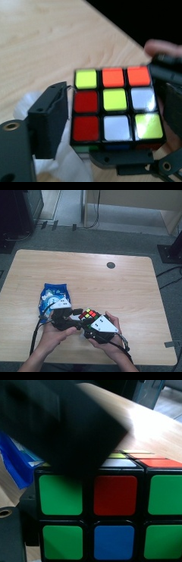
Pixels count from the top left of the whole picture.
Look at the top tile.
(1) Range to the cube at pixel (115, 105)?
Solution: Around 10.7cm
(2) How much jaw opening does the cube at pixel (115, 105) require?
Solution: Around 5.4cm
